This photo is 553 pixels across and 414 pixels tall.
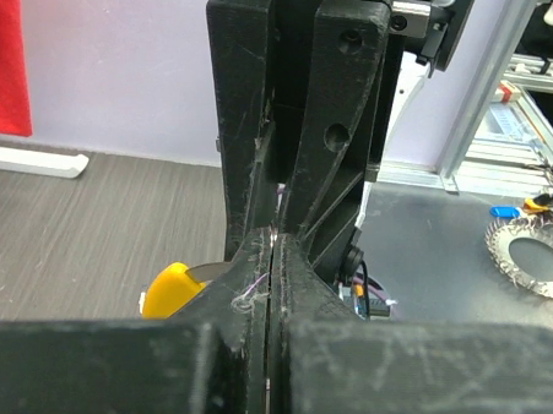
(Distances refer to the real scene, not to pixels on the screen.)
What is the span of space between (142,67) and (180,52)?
0.067 meters

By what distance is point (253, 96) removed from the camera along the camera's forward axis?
0.546 ft

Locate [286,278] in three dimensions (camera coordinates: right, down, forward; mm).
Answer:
(2, 15, 104)

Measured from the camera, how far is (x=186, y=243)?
658 millimetres

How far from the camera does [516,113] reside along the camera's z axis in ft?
3.461

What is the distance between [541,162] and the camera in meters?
0.923

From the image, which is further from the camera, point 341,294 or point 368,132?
point 341,294

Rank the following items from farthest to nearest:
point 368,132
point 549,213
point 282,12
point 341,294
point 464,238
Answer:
point 549,213, point 464,238, point 341,294, point 368,132, point 282,12

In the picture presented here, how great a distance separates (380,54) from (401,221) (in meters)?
0.621

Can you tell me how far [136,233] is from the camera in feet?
2.159

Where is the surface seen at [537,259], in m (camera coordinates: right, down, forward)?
(0.392, 0.078, 0.721)

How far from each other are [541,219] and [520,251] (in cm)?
9.5

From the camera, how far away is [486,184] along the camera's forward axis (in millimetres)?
845

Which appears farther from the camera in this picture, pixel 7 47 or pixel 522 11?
pixel 522 11

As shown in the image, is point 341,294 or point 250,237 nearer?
point 250,237

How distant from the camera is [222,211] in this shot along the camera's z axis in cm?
71.2

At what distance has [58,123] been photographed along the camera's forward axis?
31.46 inches

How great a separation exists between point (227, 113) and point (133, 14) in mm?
593

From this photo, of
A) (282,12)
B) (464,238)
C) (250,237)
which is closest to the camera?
(250,237)

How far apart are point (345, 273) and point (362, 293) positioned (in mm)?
125

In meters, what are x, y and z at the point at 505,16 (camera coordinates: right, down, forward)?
(0.325, -0.270, 0.664)

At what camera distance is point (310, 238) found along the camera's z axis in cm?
18.8

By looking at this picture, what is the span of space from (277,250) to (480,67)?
2.325 ft
